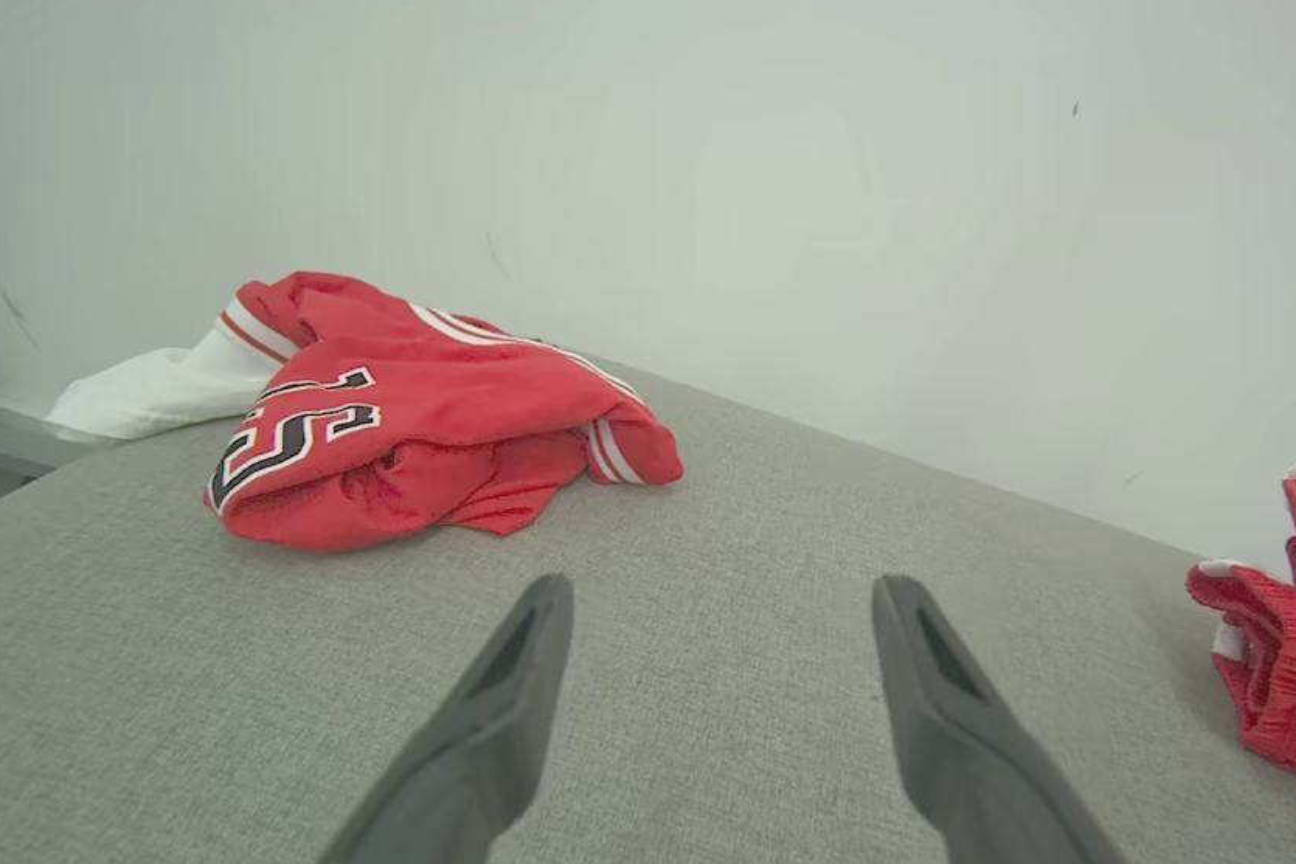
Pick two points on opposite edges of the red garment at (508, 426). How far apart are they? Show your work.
Real size ≈ 16.1 cm
Opposite edges: (254, 406), (672, 440)
Size in the image = sqrt((672 - 254)^2 + (440 - 406)^2) = 419 px
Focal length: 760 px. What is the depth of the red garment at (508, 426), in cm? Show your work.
Distance = focal length * real size / size in the image = 760 * 16.1 / 419 = 29.2 cm
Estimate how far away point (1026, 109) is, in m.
0.53
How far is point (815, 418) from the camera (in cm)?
64.7
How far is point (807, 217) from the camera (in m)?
0.58
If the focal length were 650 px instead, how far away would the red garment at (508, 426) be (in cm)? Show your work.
Distance = focal length * real size / size in the image = 650 * 16.1 / 419 = 25.0 cm
